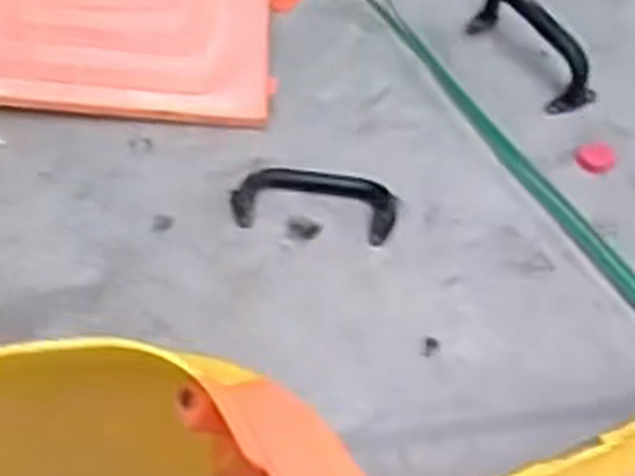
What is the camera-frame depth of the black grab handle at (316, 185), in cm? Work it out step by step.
Opposite edges: (231, 192), (397, 215)
Real span parallel to the image plane ≈ 15.6 cm
Span in pixels = √((397 - 231)² + (215 - 192)²) = 168 px
Focal length ≈ 1030 px
Depth = focal length × real span / span in pixels = 1030 × 15.6 / 168 = 95.6 cm
